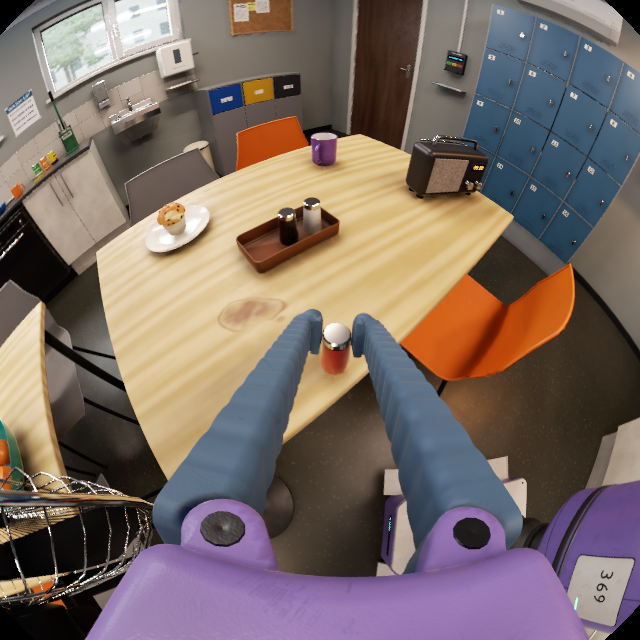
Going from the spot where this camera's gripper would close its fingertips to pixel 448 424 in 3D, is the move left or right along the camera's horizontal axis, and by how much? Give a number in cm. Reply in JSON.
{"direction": "right", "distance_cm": 3.1}

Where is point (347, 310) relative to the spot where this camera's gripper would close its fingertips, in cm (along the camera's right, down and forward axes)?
(2.6, -3.0, 13.1)

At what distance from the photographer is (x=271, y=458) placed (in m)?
0.087

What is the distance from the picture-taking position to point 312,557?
2.360 ft

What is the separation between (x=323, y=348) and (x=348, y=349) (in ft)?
0.100

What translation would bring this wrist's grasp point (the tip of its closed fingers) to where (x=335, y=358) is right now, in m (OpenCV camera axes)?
(-0.001, 0.033, 0.010)

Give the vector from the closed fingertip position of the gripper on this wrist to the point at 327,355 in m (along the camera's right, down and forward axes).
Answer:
(-0.011, 0.029, 0.012)

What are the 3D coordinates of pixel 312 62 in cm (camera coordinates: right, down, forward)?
(-8.6, -294.2, 189.9)

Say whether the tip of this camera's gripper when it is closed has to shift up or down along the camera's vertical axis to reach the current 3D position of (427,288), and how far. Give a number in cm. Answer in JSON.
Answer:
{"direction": "up", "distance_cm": 7.4}

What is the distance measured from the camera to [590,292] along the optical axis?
4.710 feet

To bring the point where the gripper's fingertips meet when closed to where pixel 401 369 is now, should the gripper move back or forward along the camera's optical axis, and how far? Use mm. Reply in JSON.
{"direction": "back", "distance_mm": 155}

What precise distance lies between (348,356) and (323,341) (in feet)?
0.144

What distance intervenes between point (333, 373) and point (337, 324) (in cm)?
7.3

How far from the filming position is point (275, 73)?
169.6cm

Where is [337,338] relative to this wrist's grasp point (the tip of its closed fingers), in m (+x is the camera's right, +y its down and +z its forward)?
(0.000, 0.007, -0.006)

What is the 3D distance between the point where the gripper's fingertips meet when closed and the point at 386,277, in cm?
22.2

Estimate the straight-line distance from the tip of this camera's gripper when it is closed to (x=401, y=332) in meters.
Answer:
0.159

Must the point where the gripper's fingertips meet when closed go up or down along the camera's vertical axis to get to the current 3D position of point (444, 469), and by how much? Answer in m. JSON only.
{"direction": "down", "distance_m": 0.031}

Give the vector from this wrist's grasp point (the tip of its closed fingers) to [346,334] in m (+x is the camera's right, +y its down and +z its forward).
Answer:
(0.011, 0.003, -0.003)

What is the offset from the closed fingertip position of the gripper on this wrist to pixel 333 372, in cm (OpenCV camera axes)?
(-0.2, 5.5, 3.6)
